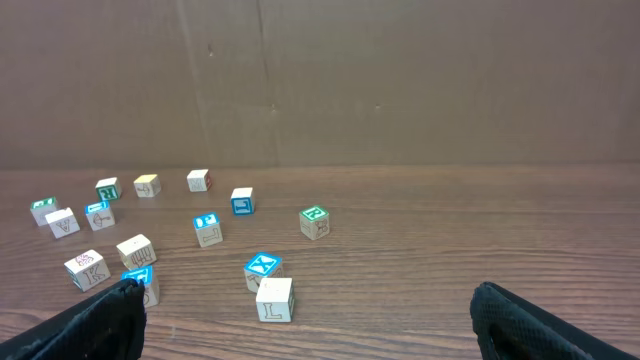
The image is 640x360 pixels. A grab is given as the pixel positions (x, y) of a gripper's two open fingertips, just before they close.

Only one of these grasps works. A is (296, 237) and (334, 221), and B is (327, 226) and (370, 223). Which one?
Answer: A

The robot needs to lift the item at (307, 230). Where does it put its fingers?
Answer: [[293, 230], [336, 226]]

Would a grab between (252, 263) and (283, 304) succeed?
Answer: No

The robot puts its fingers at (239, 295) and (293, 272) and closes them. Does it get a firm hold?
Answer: Yes

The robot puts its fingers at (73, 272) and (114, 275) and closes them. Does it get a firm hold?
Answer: Yes

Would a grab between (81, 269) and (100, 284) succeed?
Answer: Yes

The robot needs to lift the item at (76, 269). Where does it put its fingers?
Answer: [[57, 301], [120, 255]]

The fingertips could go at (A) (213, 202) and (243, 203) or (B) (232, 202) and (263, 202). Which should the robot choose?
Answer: B

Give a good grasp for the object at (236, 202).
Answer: [[228, 207], [262, 206]]

